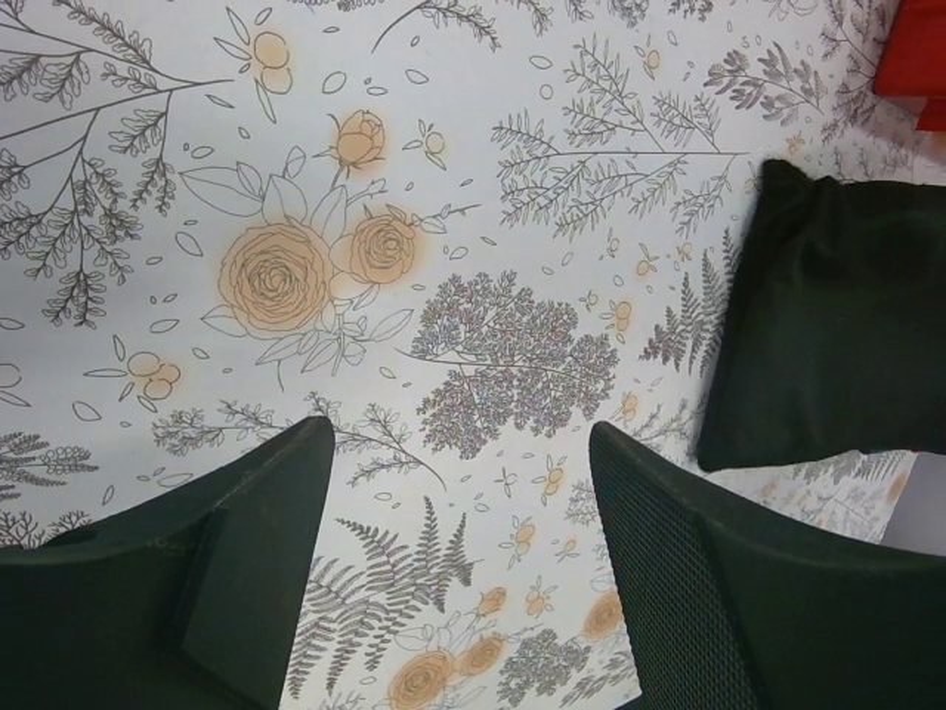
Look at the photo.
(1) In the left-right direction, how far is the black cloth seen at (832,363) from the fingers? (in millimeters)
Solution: 251 millimeters to the right
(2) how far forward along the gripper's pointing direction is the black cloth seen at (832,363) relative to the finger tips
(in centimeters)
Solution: Approximately 16.6 centimeters
